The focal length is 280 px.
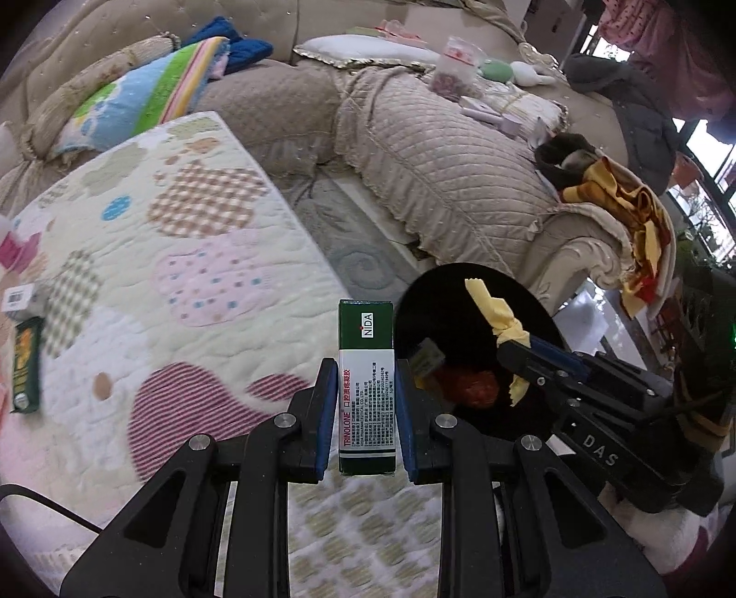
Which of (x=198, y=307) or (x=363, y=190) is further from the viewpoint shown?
(x=363, y=190)

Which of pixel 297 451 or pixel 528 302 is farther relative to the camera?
pixel 528 302

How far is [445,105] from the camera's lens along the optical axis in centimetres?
73.4

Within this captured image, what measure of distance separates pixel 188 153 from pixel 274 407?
32.3cm

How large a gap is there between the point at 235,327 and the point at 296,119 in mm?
942

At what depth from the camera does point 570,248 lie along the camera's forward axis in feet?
1.617

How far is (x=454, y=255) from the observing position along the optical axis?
29.38 inches

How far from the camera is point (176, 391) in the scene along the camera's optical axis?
150 mm

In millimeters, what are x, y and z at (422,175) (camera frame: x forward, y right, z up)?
(744, 165, 358)

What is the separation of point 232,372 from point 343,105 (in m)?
1.044

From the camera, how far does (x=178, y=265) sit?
0.196 meters

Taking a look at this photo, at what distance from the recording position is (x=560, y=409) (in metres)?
0.103

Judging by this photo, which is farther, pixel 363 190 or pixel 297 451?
pixel 363 190

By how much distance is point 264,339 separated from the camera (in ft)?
0.599

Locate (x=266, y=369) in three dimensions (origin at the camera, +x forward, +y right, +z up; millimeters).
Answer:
(172, -63, -44)

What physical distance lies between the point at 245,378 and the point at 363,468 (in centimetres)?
10.3

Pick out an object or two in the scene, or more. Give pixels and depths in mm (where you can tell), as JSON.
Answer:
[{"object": "black trash bin", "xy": [543, 322], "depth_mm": 271}, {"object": "quilted table cover", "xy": [184, 276], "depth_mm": 193}, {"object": "red wrapper", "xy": [474, 384], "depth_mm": 343}, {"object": "small box", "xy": [18, 296]}, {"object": "beige sofa", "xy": [437, 161], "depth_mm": 687}, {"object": "green packet", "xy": [25, 363]}]

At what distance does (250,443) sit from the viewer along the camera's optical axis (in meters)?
0.067
